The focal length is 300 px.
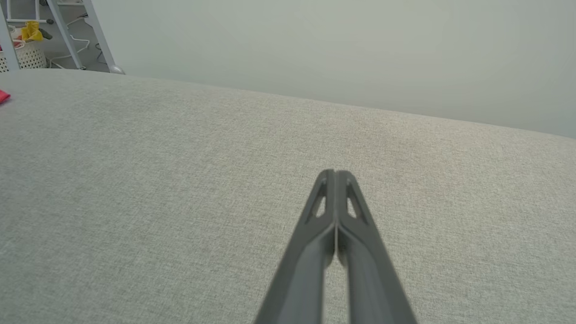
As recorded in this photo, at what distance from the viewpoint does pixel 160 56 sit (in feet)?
2.503

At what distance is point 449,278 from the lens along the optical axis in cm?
21.9

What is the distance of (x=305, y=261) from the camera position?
2.89 inches

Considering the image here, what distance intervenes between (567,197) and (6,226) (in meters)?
0.539

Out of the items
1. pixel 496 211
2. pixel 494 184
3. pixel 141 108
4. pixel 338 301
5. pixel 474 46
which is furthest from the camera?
pixel 474 46

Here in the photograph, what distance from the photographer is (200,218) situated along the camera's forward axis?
27.2 cm

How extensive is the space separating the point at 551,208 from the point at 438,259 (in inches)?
6.02

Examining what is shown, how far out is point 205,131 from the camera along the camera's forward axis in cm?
37.2

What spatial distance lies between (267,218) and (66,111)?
0.326m

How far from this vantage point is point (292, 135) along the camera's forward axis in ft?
1.203

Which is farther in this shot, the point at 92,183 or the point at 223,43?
the point at 223,43

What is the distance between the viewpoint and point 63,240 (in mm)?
262

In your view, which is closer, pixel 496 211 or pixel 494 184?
pixel 496 211

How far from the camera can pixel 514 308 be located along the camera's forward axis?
0.200 m

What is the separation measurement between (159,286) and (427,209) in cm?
23.1

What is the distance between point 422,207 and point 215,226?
0.188 m

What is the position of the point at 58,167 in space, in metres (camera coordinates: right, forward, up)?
(-0.233, 0.328, -0.005)

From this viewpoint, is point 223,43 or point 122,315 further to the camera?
point 223,43

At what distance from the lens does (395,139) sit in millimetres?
365

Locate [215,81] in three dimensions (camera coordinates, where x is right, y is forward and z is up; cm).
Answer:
(-17.7, 75.1, 19.9)

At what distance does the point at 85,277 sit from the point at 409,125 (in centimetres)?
38.1

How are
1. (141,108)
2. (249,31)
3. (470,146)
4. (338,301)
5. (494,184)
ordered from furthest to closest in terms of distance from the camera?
(249,31)
(141,108)
(470,146)
(494,184)
(338,301)

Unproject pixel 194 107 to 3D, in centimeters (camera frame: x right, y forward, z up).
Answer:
(-12.6, 42.2, 7.5)
